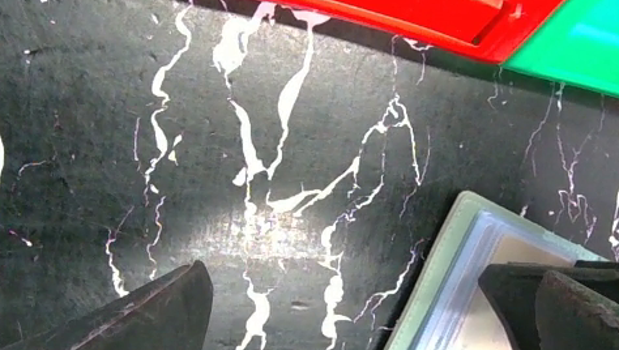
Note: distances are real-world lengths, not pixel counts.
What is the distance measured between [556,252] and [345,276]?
11.0 centimetres

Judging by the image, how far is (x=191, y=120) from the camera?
215mm

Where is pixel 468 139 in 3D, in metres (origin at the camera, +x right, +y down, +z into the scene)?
(0.073, -0.016, 0.253)

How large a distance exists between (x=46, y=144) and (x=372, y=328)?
152 millimetres

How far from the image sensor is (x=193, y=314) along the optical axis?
0.140 metres

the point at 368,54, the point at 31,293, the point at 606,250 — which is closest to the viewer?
the point at 31,293

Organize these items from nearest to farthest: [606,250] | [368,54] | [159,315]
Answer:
[159,315]
[368,54]
[606,250]

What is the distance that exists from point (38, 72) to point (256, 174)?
0.264 feet

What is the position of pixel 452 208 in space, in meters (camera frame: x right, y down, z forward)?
(0.066, 0.015, 0.255)

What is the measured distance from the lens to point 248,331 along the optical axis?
0.779 ft

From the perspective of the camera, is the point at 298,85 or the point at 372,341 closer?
the point at 298,85

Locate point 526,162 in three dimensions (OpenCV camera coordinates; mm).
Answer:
(106, -6, 265)

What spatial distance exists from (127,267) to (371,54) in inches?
4.94

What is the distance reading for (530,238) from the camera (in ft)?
0.862

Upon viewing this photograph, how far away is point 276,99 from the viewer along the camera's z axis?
0.732 ft

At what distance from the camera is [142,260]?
0.219 meters

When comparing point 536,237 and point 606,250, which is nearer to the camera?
point 536,237

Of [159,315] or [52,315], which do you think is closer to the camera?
[159,315]

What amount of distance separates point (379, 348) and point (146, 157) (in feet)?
0.440

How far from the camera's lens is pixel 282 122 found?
225 mm

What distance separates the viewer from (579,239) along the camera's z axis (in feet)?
0.935

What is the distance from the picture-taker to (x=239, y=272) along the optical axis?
232mm

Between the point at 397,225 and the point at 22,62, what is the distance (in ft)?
0.504
